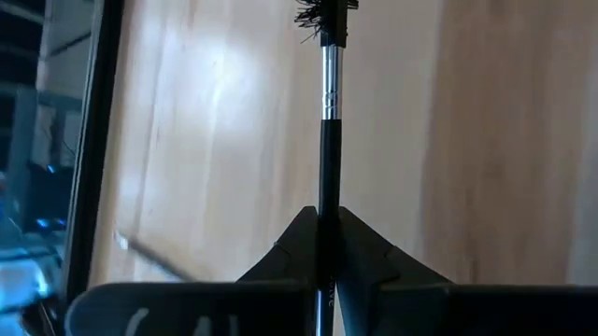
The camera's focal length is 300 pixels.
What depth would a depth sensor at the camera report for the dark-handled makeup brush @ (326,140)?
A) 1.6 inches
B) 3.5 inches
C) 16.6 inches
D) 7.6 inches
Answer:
B
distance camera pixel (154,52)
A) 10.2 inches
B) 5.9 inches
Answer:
A
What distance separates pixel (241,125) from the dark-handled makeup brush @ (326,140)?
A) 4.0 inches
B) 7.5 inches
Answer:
A
